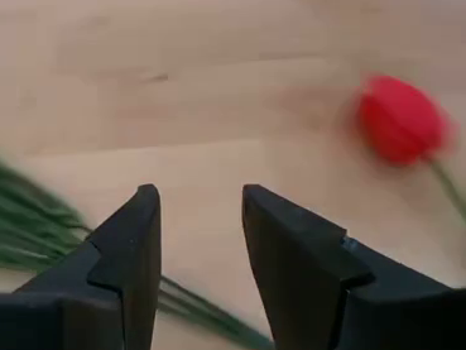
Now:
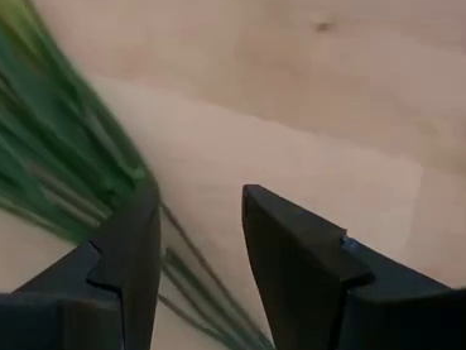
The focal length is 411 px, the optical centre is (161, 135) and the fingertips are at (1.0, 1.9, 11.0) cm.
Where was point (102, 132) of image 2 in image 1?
[29, 194]
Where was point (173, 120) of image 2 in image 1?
[78, 169]
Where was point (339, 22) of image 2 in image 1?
[167, 72]
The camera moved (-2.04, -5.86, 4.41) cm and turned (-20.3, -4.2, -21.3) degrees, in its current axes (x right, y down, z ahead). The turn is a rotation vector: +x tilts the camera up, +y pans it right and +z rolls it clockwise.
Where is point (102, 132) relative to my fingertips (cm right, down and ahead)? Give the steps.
Match in image 1: (29, 194)
Lens distortion: small
Corrected for the turn = (29, 194) rotated by (20.3, 4.2, 21.3) degrees = (72, 3)
Shift in y = 3 − 132 = -129 px
Pixels from centre = 3 − 135 = -132 px
Depth = (focal length × move down − pixels from centre × move ahead) ÷ shift = (411 × (-5.86) − (-132) × 4.41) ÷ (-129) = (-2408.46 − (-582.12)) ÷ (-129) = -1826.34 ÷ (-129) = 14.2 cm
Right of the camera = (x − centre x) × depth ÷ focal length = (102 − 161) × 14.2 ÷ 411 = -2.0 cm
Down from the camera = (y − centre y) × depth ÷ focal length = (132 − 135) × 14.2 ÷ 411 = -0.1 cm
From the fingertips = (right, down, depth) − fingertips = (-2.0, -0.1, 14.2) − (1.0, 1.9, 11.0) = (-3.0, -2.0, 3.2) cm
Is that point where the fingertips would close? no
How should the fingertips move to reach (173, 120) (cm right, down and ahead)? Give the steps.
Match in image 1: (78, 169)
Lens distortion: small
Corrected for the turn = (78, 169) rotated by (20.3, 4.2, 21.3) degrees = (126, -4)
Shift in y = -4 − 120 = -124 px
Pixels from centre = -4 − 135 = -139 px
Depth = (focal length × move down − pixels from centre × move ahead) ÷ shift = (411 × (-5.86) − (-139) × 4.41) ÷ (-124) = (-2408.46 − (-612.99)) ÷ (-124) = -1795.47 ÷ (-124) = 14.5 cm
Right of the camera = (x − centre x) × depth ÷ focal length = (173 − 161) × 14.5 ÷ 411 = 0.4 cm
Down from the camera = (y − centre y) × depth ÷ focal length = (120 − 135) × 14.5 ÷ 411 = -0.5 cm
From the fingertips = (right, down, depth) − fingertips = (0.4, -0.5, 14.5) − (1.0, 1.9, 11.0) = (-0.6, -2.4, 3.5) cm
Is that point where the fingertips would close? no
